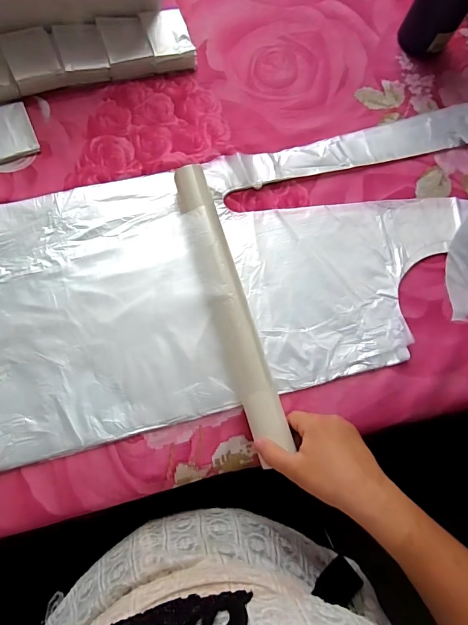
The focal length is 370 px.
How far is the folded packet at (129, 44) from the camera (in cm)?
54.7
